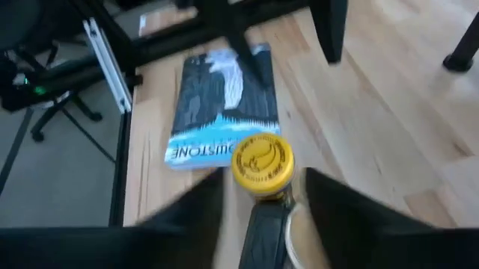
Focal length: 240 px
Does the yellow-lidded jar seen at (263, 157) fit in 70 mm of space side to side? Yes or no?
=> yes
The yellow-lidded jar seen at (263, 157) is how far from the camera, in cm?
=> approximately 18.4 cm
